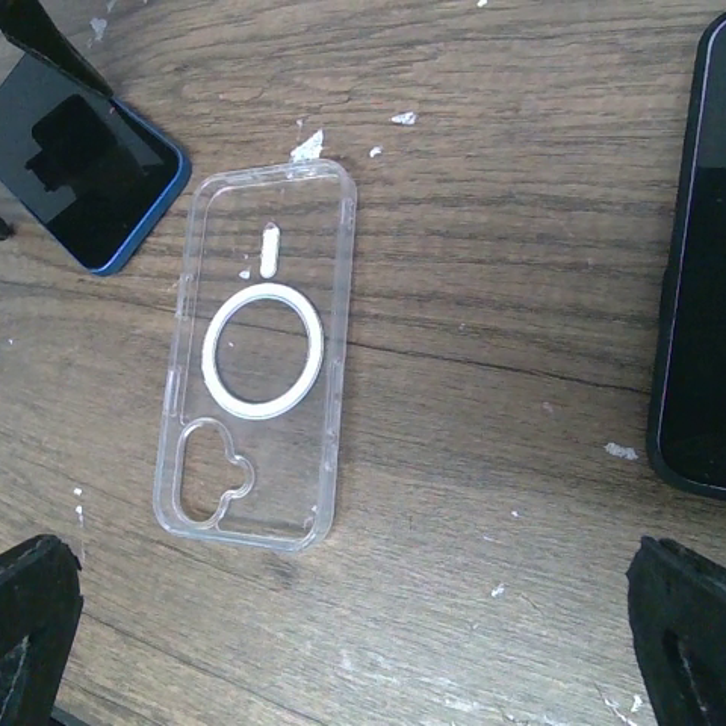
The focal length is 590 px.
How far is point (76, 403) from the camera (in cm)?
27.8
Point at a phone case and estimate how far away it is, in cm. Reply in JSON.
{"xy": [263, 288], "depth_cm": 24.6}
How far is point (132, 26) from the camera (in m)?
0.306
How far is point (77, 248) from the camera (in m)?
0.283
